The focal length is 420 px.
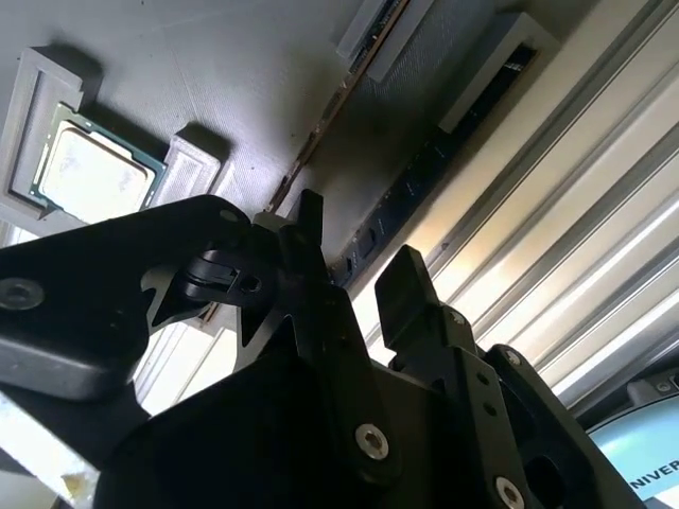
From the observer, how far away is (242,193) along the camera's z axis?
155 millimetres

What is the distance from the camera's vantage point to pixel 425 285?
13.1 cm

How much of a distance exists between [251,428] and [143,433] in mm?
16

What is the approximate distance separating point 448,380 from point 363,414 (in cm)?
3.1

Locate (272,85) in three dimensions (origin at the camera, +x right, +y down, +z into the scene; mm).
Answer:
(-22, -55, 137)

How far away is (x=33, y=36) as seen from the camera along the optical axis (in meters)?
0.131

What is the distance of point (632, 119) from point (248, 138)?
0.138m

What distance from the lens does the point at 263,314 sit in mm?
111

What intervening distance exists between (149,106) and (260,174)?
43 mm

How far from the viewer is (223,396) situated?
0.229 ft

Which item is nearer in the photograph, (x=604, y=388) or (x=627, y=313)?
(x=627, y=313)

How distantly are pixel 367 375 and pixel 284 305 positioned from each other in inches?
1.16

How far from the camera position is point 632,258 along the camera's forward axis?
177 mm

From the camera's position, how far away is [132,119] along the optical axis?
0.469ft

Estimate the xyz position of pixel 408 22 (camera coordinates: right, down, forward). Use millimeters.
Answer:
(20, -65, 118)

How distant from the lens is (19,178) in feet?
0.478

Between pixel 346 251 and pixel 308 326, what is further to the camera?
pixel 346 251

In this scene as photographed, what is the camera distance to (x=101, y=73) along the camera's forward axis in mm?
136

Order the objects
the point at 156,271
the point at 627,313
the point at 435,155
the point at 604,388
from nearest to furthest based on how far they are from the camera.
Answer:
the point at 156,271 < the point at 435,155 < the point at 627,313 < the point at 604,388

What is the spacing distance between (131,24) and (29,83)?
37mm

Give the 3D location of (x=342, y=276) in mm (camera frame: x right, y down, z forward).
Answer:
(1, 9, 161)

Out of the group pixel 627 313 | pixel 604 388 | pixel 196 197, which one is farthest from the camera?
pixel 604 388

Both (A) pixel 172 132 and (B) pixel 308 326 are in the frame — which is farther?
(A) pixel 172 132
